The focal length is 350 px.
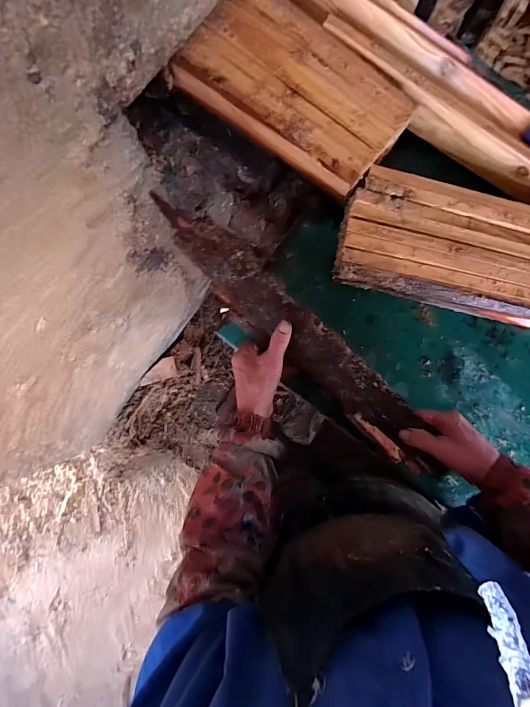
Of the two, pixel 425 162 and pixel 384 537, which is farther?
pixel 425 162

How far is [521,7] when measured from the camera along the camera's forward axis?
97.1 cm

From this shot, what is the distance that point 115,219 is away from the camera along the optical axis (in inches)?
22.62

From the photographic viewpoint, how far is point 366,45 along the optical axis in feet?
1.560

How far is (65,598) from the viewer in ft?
4.675

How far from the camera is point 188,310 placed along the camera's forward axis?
1260 mm

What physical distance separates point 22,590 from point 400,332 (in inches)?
64.90

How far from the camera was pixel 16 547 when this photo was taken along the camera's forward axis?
141.3 cm

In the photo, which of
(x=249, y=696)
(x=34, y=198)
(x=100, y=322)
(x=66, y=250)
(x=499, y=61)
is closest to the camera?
(x=249, y=696)

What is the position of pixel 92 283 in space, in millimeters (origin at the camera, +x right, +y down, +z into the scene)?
(-288, -122, 638)

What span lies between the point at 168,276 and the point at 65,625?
4.515ft

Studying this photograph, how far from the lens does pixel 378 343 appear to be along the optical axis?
21.73 inches

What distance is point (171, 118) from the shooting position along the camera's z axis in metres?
0.546

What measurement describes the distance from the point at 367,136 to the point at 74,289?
1.651ft

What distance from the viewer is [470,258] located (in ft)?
1.579

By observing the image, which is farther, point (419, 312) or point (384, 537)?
point (419, 312)

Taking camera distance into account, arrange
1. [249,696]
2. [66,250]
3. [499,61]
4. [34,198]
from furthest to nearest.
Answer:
[499,61] → [66,250] → [34,198] → [249,696]

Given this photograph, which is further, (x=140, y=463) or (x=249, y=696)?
(x=140, y=463)

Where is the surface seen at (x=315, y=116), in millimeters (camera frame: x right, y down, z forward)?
(73, -327, 468)

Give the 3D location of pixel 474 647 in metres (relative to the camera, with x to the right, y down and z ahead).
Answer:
(0.123, 0.170, 0.199)

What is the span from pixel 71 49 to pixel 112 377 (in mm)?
791

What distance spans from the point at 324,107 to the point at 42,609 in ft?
5.946

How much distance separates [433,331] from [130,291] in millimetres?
610
